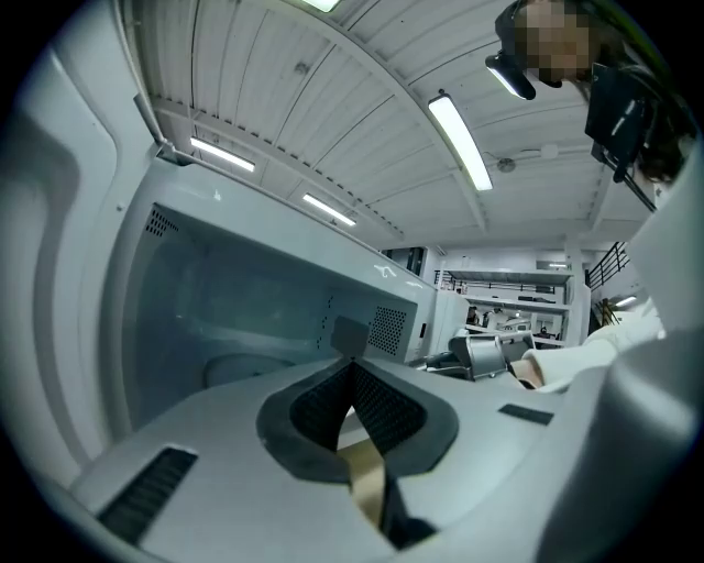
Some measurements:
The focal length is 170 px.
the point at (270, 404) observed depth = 2.1 inches
